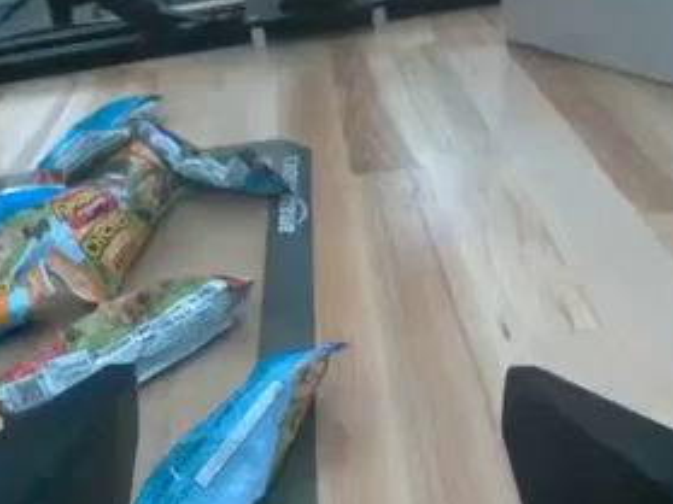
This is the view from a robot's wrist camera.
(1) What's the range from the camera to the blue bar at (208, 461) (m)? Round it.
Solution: Estimated at 0.25 metres.
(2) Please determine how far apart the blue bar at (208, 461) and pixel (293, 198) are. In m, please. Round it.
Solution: About 0.22 metres apart.
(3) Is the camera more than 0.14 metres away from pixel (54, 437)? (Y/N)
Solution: N
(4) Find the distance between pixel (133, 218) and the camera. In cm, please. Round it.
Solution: Depth: 41 centimetres.
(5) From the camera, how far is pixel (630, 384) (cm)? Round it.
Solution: Maybe 30 centimetres.
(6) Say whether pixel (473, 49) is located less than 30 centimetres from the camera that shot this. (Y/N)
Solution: N
